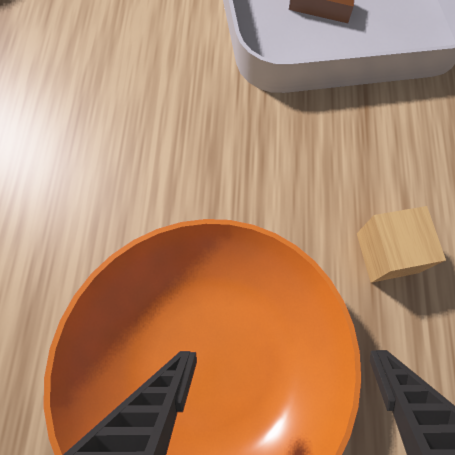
how much to nudge the hand left or right for the block seen at (399, 244)
Answer in metres. Return JSON. Use signs: + is left. -> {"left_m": -0.071}
For the fingers to point straight at the spot at (261, 88), how much horizontal and vertical travel is needed, in metres? Return JSON. Use signs: + is left and down. -> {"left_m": 0.013, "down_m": -0.101}
Does the bowl seen at (241, 337) sit on the left-hand side of the gripper in this picture? Return JSON. -> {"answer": true}
What is the distance between the camera and the block seen at (399, 244), in metres? Return JSON. -> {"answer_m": 0.222}
Along the approach direction, how far is the bowl seen at (241, 337) past the fingertips, in metres? Return JSON. -> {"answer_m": 0.066}
